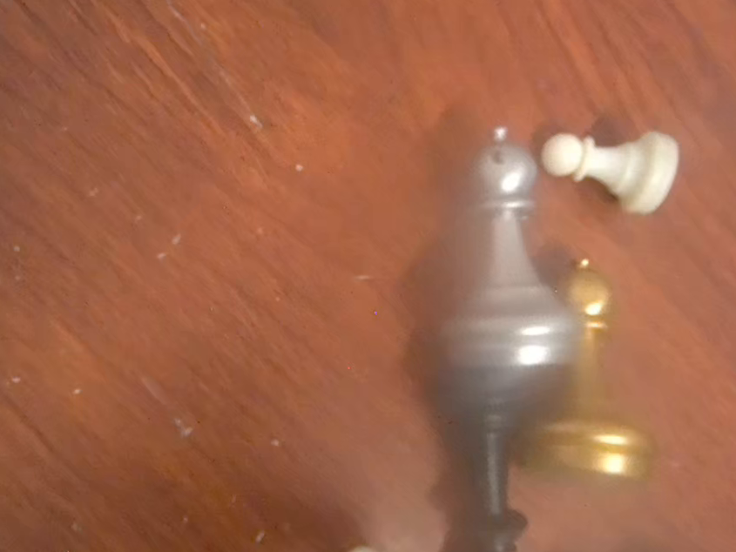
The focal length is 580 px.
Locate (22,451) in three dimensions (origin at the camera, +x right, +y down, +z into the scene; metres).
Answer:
(-0.062, 0.029, 0.100)

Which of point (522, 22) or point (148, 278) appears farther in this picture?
point (522, 22)

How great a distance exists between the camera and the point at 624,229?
13.5cm

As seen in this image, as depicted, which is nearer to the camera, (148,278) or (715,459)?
(148,278)

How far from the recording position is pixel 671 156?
0.424 ft

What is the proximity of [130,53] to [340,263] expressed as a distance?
5.6cm

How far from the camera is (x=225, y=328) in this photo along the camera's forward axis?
11.0 centimetres

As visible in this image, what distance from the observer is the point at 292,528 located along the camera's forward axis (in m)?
0.11

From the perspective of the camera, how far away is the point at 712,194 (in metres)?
0.14

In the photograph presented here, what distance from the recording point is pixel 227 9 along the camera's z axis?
0.386 feet

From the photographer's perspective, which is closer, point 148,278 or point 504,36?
point 148,278

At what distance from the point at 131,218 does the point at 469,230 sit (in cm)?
6.8

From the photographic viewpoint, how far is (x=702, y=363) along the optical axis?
0.14m

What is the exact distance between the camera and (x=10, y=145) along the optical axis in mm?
105

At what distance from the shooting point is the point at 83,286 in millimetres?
105

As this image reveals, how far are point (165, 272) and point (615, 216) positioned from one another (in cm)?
9.8

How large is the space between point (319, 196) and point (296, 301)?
0.067 ft

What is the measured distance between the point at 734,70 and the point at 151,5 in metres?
0.14

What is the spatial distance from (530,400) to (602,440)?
14 millimetres

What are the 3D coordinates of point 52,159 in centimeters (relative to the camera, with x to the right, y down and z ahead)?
(-5.9, -2.0, 10.6)

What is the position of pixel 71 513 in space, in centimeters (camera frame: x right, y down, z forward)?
(-5.3, 4.0, 10.0)
